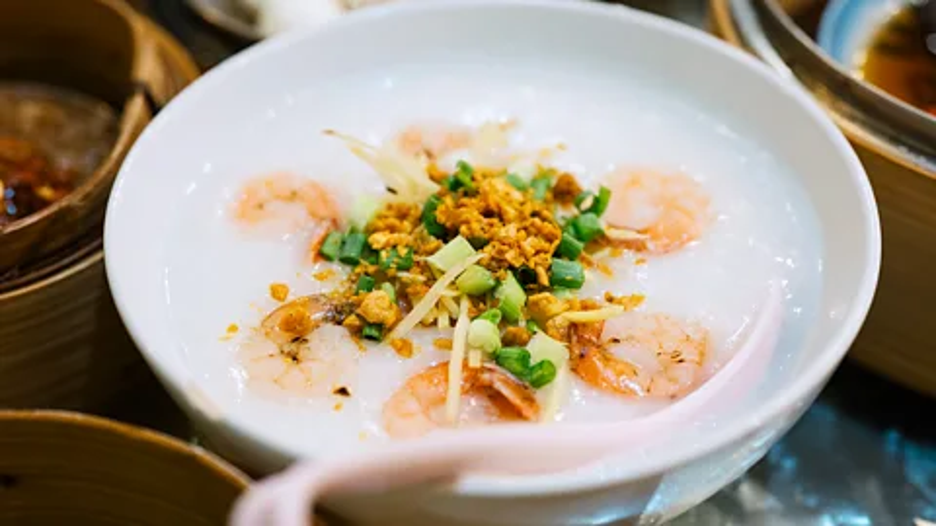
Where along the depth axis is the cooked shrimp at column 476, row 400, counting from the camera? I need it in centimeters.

Roughly 34.2 cm.

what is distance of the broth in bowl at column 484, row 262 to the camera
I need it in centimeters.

I'd say 35.9 cm.

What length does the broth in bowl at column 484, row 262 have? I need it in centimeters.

About 16.2 cm.

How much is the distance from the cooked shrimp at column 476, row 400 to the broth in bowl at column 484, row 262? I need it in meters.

That's roughly 0.036 m.

